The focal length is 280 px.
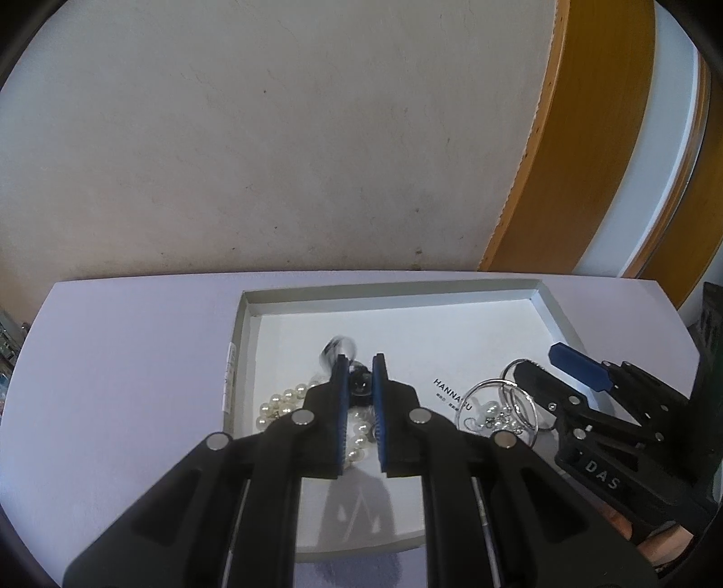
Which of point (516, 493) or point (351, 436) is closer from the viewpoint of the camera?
point (516, 493)

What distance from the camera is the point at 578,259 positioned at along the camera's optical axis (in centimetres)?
30.2

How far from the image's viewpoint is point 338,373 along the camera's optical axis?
0.11 meters

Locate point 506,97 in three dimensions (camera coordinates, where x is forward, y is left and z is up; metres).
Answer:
(0.168, -0.126, 0.173)

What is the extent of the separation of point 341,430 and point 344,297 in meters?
0.16

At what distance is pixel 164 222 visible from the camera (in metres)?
0.23

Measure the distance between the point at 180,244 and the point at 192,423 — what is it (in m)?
0.19

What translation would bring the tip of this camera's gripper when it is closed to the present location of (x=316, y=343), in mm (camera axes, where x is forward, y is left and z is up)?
(85, 35, -1)

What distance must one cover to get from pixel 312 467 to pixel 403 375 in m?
0.15

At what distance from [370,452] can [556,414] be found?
0.385 ft

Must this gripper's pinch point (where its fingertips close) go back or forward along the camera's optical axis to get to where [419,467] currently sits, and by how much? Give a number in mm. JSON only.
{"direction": "back", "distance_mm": 67}

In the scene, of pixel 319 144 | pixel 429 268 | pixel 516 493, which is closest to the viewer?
pixel 516 493

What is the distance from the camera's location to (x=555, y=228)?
26.0cm

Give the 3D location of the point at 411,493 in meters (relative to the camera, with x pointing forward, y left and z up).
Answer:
(0.143, -0.032, -0.124)

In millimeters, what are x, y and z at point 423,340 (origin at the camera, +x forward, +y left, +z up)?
(226, -52, -36)

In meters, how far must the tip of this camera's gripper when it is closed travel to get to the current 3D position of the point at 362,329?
0.10

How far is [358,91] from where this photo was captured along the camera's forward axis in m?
0.17

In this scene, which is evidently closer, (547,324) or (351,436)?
(351,436)

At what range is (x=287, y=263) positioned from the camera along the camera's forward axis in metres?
0.29

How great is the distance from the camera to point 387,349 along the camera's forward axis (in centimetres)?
21.8

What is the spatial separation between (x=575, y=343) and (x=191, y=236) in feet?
1.31

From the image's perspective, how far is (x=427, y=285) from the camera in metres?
0.24

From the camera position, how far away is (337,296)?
23.0 centimetres

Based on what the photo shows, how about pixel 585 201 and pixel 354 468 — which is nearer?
pixel 354 468

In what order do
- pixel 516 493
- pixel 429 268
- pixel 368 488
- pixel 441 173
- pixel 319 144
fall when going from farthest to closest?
pixel 429 268 → pixel 441 173 → pixel 319 144 → pixel 368 488 → pixel 516 493

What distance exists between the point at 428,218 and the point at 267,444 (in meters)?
0.25

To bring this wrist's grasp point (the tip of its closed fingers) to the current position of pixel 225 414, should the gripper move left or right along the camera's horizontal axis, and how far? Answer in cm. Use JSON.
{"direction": "left", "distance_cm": 8.1}
